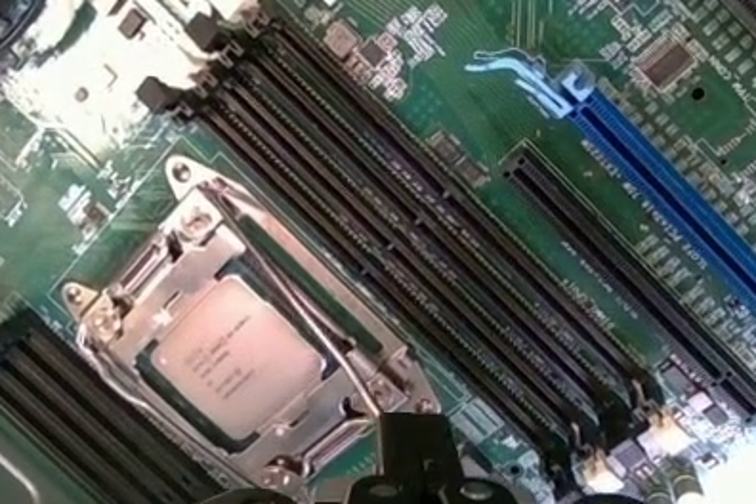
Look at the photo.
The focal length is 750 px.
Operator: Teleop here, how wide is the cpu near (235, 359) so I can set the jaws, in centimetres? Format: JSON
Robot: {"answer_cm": 4.1}
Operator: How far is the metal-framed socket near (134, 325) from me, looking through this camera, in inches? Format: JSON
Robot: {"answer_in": 8.6}
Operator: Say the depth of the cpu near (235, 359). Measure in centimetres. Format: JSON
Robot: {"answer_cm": 21.3}
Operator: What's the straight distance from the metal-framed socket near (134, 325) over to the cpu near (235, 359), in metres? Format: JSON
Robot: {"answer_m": 0.032}
